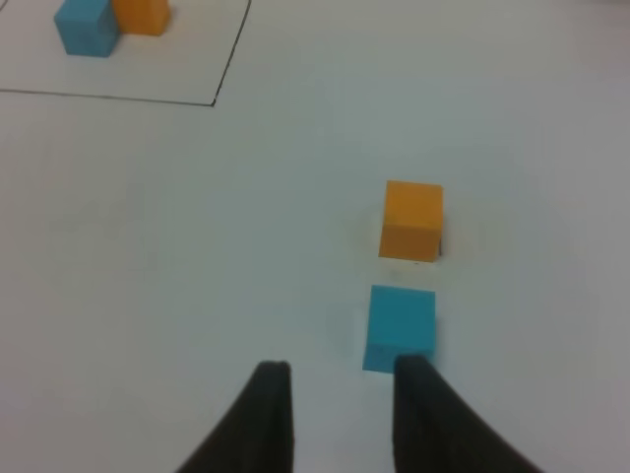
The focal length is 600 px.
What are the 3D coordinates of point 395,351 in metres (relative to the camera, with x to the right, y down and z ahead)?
(0.047, 0.068, 0.359)

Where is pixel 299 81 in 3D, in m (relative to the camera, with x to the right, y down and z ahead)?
(-0.016, -0.146, 0.561)

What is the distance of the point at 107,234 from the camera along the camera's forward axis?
44.5 cm

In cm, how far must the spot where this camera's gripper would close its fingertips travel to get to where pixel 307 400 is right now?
25.9

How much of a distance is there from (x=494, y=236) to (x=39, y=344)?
32.5cm

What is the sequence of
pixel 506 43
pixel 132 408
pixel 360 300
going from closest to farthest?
1. pixel 132 408
2. pixel 360 300
3. pixel 506 43

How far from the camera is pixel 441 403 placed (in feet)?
0.314

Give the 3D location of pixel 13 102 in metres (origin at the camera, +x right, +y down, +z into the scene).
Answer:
(-0.266, -0.118, 0.531)

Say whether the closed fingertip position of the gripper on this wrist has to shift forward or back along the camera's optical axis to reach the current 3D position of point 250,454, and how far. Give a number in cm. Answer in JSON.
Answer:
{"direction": "back", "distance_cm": 3.7}

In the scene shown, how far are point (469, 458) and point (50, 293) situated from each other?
38.8 centimetres

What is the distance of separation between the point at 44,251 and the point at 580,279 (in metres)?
0.383

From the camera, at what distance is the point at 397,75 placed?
569 mm

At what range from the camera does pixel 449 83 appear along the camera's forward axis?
1.846ft

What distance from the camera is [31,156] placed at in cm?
49.2

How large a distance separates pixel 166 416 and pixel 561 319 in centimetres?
26.5

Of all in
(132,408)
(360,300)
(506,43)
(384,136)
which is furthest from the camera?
(506,43)

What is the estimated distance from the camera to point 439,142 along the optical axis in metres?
0.514

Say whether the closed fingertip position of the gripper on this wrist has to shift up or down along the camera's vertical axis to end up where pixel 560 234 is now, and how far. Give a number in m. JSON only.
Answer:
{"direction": "up", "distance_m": 0.032}

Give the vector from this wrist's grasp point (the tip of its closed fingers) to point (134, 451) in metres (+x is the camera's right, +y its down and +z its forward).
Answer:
(-0.107, 0.093, 0.228)

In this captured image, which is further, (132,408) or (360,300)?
(360,300)

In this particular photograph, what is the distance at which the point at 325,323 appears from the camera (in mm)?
402

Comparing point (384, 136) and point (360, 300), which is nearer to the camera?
point (360, 300)

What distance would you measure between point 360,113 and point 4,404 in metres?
0.353

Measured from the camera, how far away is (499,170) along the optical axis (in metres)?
0.495

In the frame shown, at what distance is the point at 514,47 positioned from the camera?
0.599 meters

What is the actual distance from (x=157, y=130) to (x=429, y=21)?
30.6 centimetres

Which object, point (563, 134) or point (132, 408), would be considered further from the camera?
point (563, 134)
